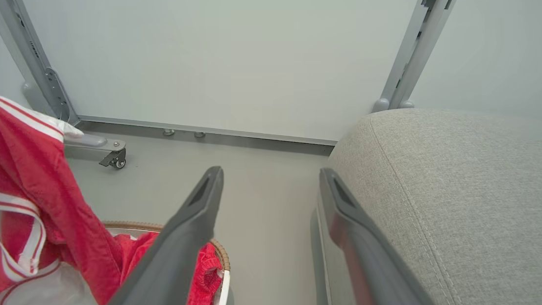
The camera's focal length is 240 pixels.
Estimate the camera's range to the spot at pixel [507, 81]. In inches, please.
25.0 in

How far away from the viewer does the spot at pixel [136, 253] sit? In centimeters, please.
36.1 cm

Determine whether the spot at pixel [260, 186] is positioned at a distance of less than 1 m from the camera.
yes

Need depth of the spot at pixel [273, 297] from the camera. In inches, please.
19.1 in

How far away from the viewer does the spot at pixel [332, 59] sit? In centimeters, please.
63.0 cm

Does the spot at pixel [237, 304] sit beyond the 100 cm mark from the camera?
no

